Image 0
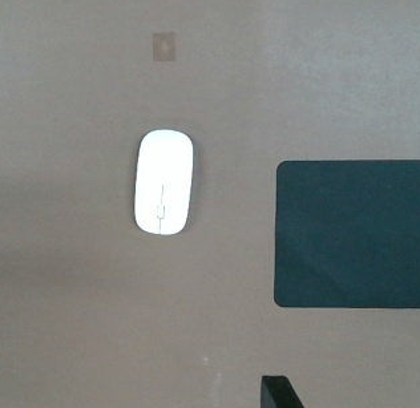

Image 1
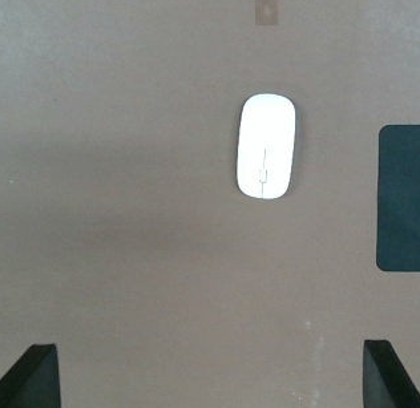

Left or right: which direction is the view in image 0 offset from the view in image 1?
right

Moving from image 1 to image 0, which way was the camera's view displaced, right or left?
right

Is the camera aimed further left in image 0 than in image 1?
no

